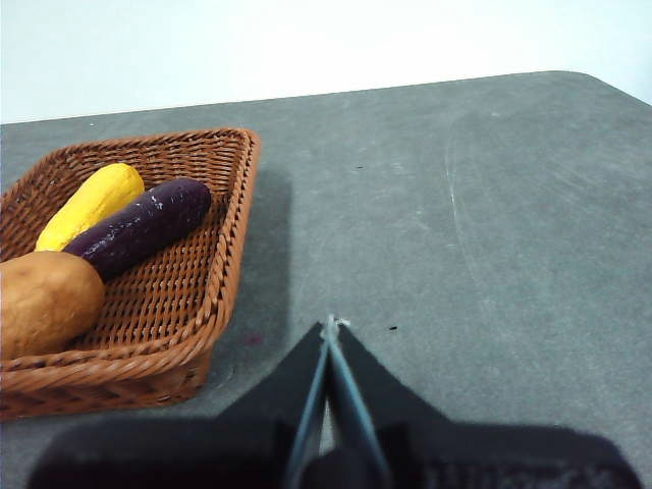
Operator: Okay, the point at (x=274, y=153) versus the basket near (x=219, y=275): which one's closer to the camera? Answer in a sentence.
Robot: Between the point at (x=274, y=153) and the basket near (x=219, y=275), the one that comes first in depth is the basket near (x=219, y=275).
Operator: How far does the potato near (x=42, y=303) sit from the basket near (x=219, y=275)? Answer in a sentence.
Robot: A string stretched from the basket near (x=219, y=275) to the potato near (x=42, y=303) would measure 0.096 meters.
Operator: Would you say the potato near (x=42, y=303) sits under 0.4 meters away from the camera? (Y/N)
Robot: Y
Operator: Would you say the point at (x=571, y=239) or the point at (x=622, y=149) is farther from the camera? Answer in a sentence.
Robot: Of the two, the point at (x=571, y=239) and the point at (x=622, y=149), the farther is the point at (x=622, y=149).
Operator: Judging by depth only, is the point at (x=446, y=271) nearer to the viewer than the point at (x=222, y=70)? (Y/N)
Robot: Y
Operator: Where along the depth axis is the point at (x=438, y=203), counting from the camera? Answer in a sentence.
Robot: The camera is separated from the point at (x=438, y=203) by 0.414 meters.
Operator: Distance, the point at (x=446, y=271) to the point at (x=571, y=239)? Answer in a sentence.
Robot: Going straight from the point at (x=446, y=271) to the point at (x=571, y=239) covers 0.104 meters.
